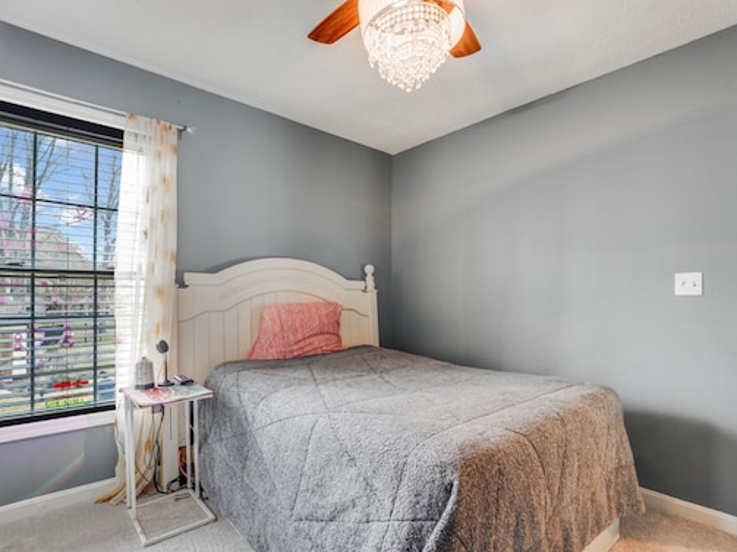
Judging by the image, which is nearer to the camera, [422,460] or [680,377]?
[422,460]

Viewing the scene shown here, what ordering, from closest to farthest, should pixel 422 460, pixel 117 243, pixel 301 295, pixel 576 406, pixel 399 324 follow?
pixel 422 460 < pixel 576 406 < pixel 117 243 < pixel 301 295 < pixel 399 324

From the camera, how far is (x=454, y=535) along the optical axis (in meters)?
1.00

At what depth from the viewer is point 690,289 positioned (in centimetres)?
199

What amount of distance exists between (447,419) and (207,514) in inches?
58.2

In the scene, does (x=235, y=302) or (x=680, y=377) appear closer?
(x=680, y=377)

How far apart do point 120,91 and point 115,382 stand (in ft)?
5.47

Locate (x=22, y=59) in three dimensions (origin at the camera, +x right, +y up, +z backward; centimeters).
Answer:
(-172, 108, -217)

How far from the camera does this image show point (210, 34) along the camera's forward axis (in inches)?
85.6

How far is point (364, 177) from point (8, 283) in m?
2.48

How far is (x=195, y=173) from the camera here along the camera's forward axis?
2.68 meters

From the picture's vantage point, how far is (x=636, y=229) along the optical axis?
2209mm

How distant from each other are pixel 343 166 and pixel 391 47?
208cm

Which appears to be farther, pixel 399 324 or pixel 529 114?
pixel 399 324

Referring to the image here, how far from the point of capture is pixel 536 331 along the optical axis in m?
2.66

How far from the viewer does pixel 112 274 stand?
2443 mm

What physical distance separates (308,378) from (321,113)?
1.94 meters

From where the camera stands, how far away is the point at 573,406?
1568mm

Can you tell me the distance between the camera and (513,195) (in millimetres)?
2834

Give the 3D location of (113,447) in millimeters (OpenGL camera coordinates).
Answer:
(-1419, -962, -2358)

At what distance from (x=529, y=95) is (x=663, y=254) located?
4.33ft

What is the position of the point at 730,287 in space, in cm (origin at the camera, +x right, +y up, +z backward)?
(176, -6, -188)

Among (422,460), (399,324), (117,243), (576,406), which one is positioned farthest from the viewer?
(399,324)
